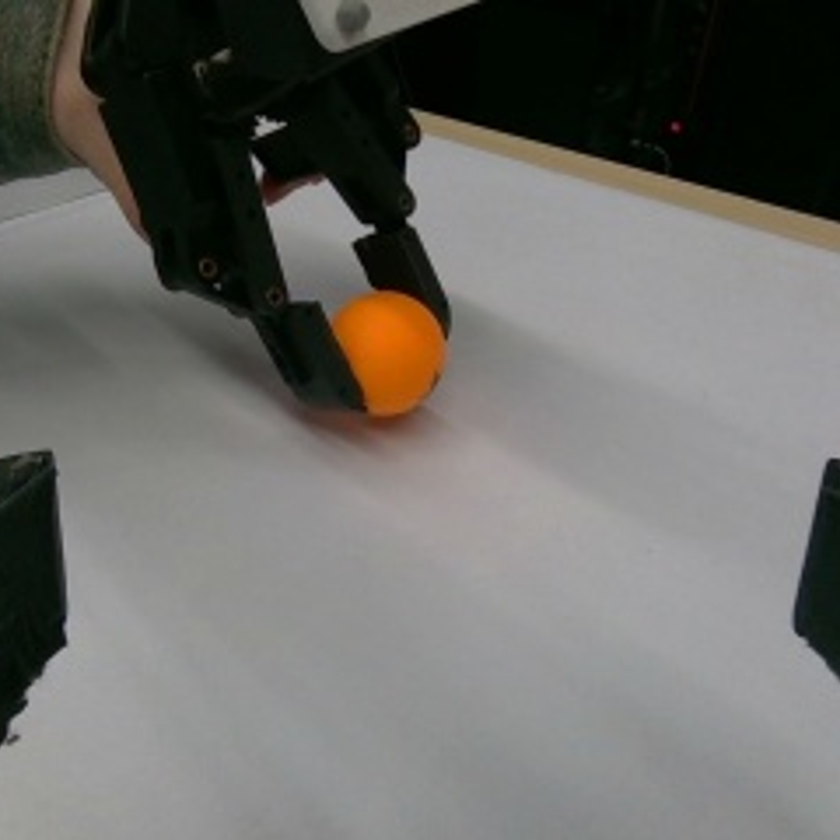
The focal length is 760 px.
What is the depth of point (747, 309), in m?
0.325
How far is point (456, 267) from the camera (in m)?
0.359
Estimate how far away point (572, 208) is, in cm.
41.3
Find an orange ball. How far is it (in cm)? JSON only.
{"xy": [386, 327], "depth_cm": 23.5}
